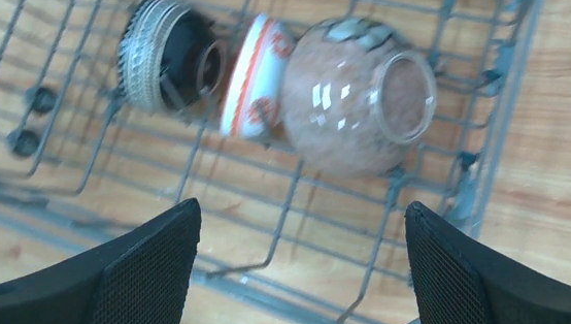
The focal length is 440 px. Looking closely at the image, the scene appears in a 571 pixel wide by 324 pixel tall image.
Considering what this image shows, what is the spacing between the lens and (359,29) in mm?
308

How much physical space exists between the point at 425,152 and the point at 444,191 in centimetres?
4.1

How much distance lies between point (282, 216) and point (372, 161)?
0.148 metres

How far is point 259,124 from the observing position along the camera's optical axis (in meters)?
0.367

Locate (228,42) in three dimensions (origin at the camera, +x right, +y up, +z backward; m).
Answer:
(-0.062, 0.131, -0.491)

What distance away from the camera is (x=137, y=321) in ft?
0.341

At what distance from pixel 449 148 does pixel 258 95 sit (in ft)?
0.613

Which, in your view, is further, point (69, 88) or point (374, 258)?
point (69, 88)

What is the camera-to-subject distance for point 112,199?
19.68 inches

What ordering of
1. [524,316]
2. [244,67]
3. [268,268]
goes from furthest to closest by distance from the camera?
[268,268] > [244,67] > [524,316]

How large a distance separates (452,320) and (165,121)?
1.450 ft

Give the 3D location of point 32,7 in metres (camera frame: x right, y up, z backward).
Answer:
(-0.324, 0.199, -0.588)

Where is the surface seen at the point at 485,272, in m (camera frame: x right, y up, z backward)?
(0.039, -0.022, -0.084)

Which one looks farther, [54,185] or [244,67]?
[54,185]

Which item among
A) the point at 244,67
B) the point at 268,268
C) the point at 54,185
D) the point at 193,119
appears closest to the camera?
the point at 244,67

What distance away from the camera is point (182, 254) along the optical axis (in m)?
0.135

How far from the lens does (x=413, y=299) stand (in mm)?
392

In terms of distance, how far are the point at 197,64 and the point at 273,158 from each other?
0.388 ft

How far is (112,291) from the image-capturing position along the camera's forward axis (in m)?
0.092

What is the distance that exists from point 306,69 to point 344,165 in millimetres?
74

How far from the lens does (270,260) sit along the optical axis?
17.15 inches

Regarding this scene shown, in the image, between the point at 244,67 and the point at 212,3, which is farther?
the point at 212,3

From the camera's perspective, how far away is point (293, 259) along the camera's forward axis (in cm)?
43.0
